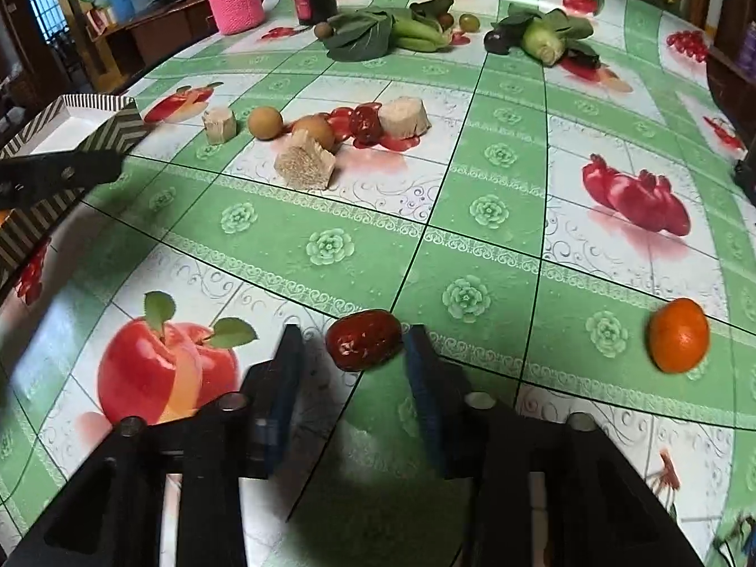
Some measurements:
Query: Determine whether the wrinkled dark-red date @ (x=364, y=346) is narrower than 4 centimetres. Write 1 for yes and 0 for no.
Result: 1
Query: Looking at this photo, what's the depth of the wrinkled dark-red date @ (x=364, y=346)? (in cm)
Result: 11.7
